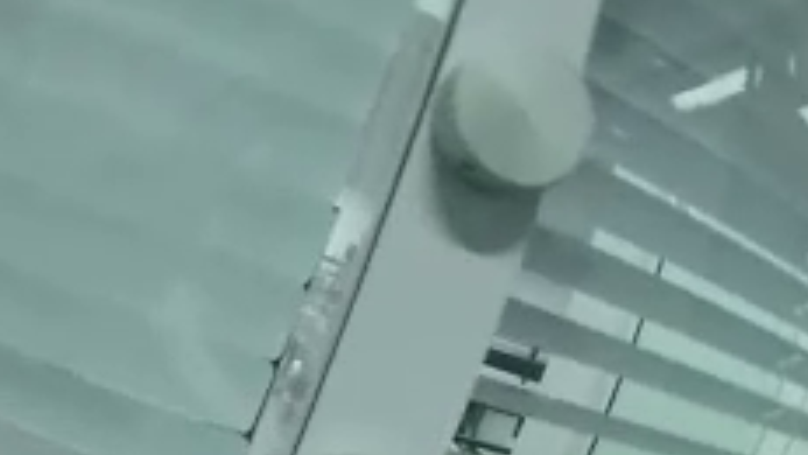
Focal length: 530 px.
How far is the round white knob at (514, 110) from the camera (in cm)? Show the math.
Physical span ≈ 2.6 cm
Edge pixels: (507, 186), (520, 50)
Apparent span = √((520 - 507)² + (186 - 50)²) = 137 px
Depth = focal length × physical span / apparent span = 530 × 2.6 / 137 = 10.1 cm
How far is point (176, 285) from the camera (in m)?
0.119
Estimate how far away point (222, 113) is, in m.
0.119
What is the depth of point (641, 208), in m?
0.148
